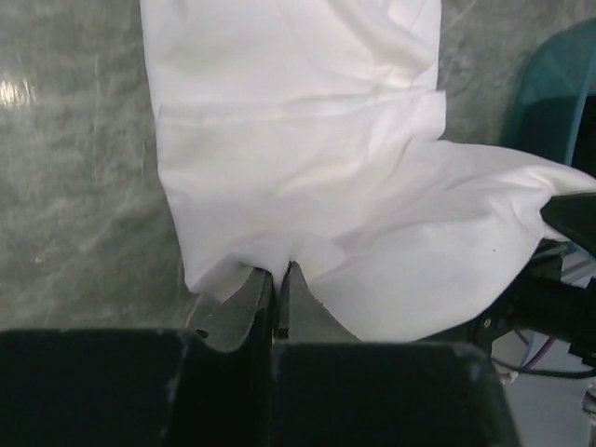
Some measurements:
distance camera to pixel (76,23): 176 millimetres
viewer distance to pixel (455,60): 327 millimetres
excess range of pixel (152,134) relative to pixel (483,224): 28 millimetres
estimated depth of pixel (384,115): 272 millimetres
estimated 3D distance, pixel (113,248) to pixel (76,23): 113 millimetres
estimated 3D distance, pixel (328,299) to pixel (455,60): 284 millimetres
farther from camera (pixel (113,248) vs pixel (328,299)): pixel (113,248)
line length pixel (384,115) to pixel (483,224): 131 millimetres
